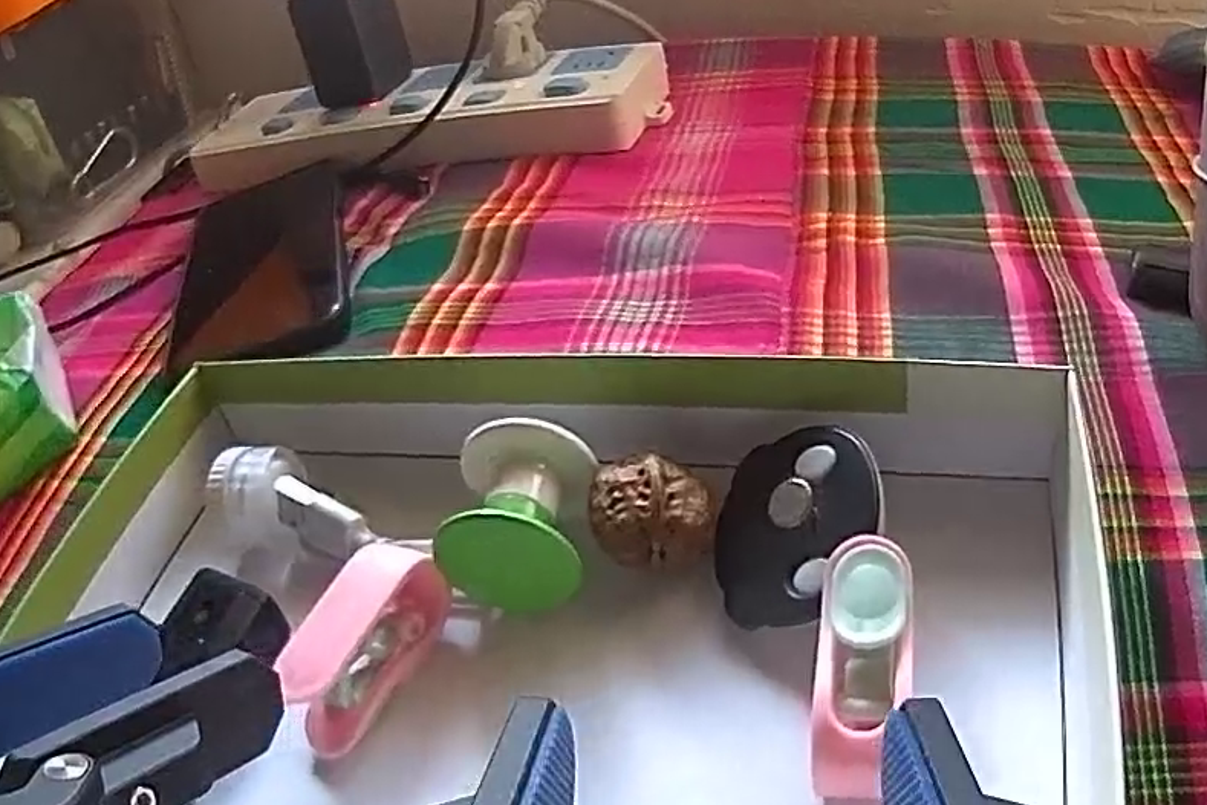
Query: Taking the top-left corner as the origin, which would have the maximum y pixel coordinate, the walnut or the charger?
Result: The walnut
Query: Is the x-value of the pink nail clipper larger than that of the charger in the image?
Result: Yes
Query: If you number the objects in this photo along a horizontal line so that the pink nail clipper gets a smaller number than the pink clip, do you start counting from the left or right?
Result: Right
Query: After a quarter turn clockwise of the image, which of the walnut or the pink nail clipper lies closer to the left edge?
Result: The pink nail clipper
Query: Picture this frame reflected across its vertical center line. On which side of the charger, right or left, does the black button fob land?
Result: Left
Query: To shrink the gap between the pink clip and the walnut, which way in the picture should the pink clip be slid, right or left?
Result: Right
